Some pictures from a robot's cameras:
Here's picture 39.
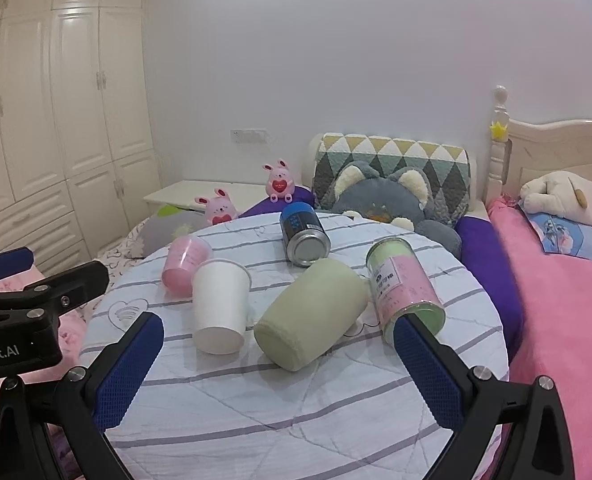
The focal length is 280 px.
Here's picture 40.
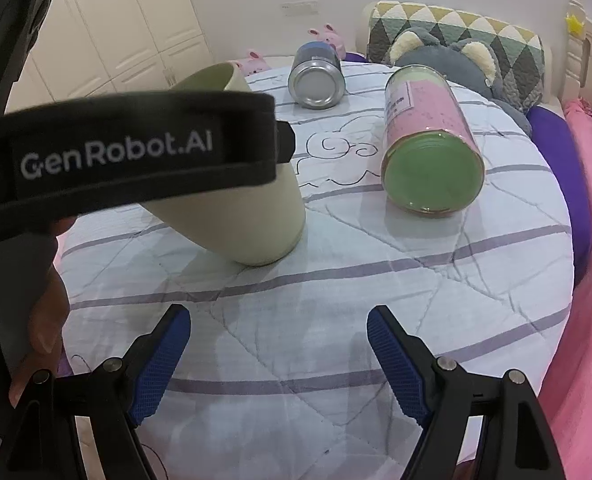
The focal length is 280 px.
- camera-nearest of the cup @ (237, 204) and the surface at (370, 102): cup @ (237, 204)
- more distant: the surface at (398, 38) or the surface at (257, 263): surface at (398, 38)
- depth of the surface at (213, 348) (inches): 5.4
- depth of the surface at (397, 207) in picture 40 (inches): 7.0
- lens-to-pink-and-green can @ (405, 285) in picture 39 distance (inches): 10.2
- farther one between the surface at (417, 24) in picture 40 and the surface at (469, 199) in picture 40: surface at (417, 24) in picture 40
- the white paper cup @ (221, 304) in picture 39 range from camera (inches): 10.2
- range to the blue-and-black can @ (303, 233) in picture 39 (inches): 15.2
